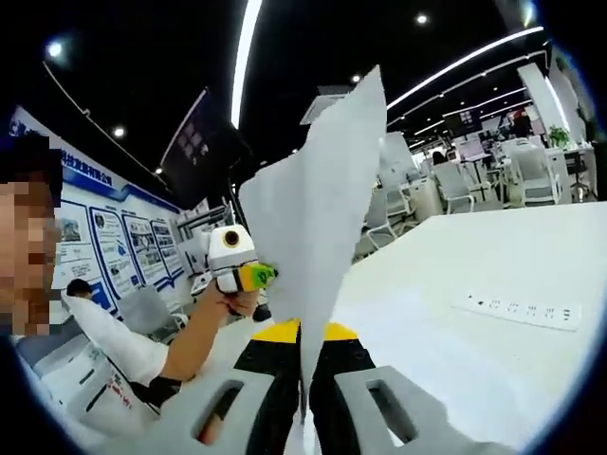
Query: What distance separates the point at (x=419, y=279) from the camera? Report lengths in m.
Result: 0.426 metres
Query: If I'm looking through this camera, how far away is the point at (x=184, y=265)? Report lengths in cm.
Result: 384.7 centimetres
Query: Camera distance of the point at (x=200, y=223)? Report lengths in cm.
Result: 448.5 centimetres
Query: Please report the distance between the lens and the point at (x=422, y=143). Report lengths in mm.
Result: 4628 millimetres
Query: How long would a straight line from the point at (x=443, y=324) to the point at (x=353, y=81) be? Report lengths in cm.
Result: 347.7 centimetres
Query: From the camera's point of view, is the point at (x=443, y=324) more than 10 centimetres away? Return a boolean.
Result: True
